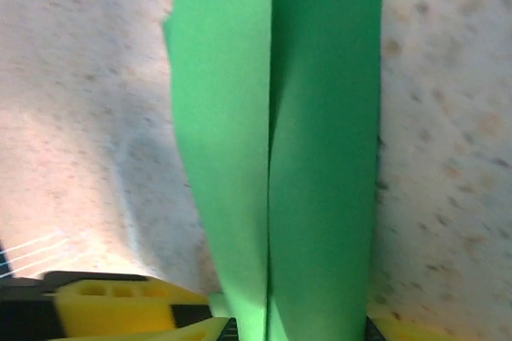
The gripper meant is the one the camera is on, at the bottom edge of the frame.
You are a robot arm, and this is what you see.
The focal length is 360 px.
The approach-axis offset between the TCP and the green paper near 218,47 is 37 mm.
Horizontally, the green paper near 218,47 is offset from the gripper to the left.
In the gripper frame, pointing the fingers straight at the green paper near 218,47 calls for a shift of 22 mm to the left and 67 mm up.
